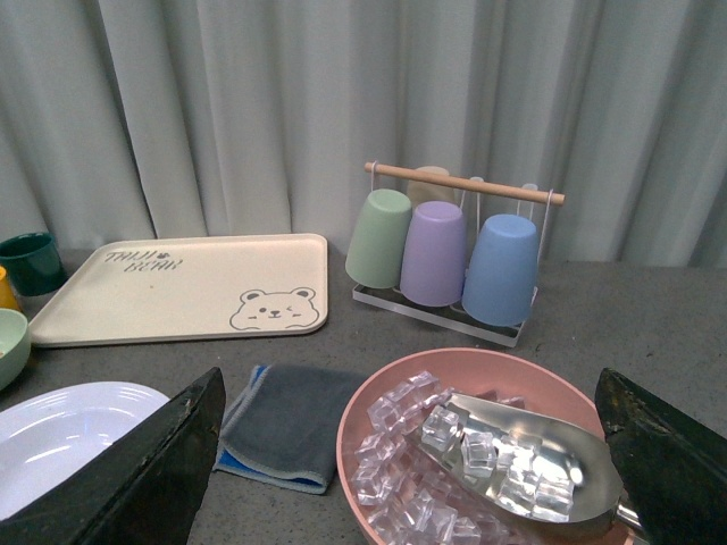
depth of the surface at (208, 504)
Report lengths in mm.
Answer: about 380 millimetres
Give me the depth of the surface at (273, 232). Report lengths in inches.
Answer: about 31.1 inches
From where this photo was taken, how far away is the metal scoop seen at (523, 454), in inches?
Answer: about 12.4 inches
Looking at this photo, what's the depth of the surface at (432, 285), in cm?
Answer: about 51.7 centimetres
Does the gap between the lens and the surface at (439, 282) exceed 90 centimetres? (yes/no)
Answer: no
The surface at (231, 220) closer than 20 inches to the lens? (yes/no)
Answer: no
